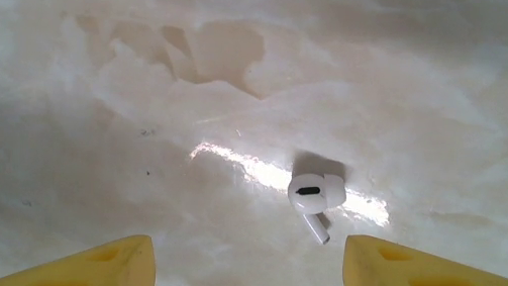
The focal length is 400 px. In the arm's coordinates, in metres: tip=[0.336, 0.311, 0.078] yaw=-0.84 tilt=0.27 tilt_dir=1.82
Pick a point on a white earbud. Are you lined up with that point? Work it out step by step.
White earbud: at (312, 193)
Going straight down, the gripper lands at: (288, 140)
Error right in the image ≈ 0.011 m
Error up in the image ≈ -0.019 m
Image right, in the arm's axes = (cos(yaw), sin(yaw)) = (cos(-0.84), sin(-0.84)) = (0.667, -0.745)
Image up, in the arm's axes = (-sin(yaw), cos(yaw)) = (0.745, 0.667)
Move = error right × image right + error up × image up = 0.011 × (0.667, -0.745) + (-0.019) × (0.745, 0.667) = (-0.007, -0.021) m
New position = tip + move = (0.336, 0.311) + (-0.007, -0.021) = (0.329, 0.290) m
Distance to move = √((-0.007)² + (-0.021)²) = 0.022 m
Lined up (within 0.02 m)? 0.022 ≥ 0.02, so no
